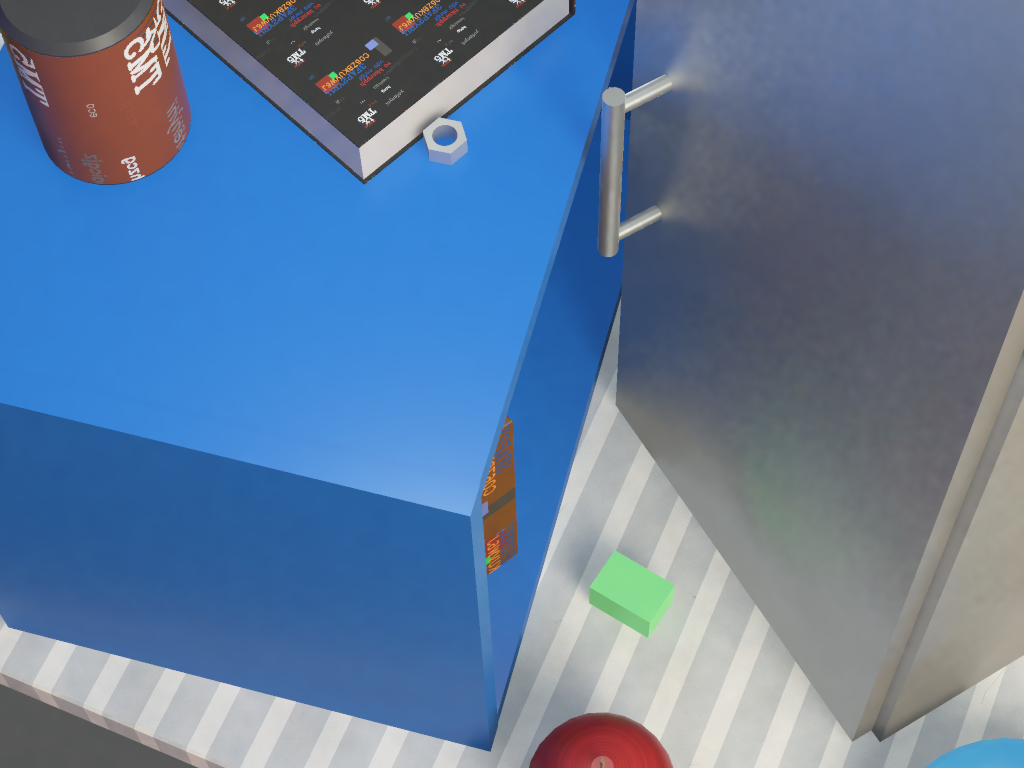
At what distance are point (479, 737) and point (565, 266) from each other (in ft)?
1.057

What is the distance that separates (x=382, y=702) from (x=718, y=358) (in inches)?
11.05

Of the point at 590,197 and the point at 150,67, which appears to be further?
the point at 590,197

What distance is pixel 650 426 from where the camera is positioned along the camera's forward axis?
1278 millimetres

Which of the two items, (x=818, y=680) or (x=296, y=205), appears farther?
(x=818, y=680)

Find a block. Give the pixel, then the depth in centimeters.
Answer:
(631,594), 123.9 centimeters

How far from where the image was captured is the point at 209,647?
3.915ft

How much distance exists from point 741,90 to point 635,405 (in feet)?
1.307

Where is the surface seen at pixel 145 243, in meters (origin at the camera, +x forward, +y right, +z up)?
(1.006, -0.175, 0.067)

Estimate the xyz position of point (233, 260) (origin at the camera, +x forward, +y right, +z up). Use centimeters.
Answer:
(100.1, -13.2, 5.9)

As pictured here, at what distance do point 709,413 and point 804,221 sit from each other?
0.260 metres

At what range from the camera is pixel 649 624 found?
1233 millimetres

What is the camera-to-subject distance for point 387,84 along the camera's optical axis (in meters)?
1.009

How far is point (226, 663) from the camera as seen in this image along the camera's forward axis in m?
1.210

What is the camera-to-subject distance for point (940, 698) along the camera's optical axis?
3.981ft

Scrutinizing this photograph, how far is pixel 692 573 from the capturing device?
127.2 cm

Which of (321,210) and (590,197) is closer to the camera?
(321,210)

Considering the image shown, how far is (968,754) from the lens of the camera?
1180 mm
